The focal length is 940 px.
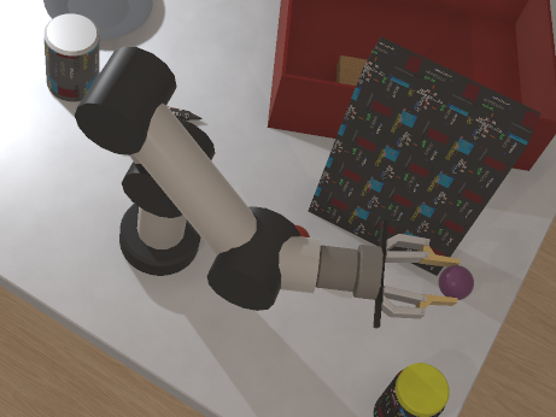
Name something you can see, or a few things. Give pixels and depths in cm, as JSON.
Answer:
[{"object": "ball", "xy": [456, 282], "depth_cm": 104.1}, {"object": "can", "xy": [71, 56], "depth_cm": 123.9}, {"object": "box", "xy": [419, 152], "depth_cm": 110.3}]

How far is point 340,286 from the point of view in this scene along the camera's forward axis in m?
1.041

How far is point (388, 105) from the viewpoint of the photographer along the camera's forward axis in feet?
3.492

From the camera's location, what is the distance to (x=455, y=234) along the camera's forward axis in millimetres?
1193

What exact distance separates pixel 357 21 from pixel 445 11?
0.158m

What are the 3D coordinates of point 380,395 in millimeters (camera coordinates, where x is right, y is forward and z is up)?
(126, 1153, -230)

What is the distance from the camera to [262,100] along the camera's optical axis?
138.8cm

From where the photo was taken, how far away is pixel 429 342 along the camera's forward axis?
4.033ft

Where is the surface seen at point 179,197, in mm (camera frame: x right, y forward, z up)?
(-107, 1011, 12)

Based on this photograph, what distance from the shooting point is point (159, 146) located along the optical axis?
0.993 metres

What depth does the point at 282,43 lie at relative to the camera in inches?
52.14

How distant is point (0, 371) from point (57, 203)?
3.153 feet

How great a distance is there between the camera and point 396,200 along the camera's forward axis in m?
1.194
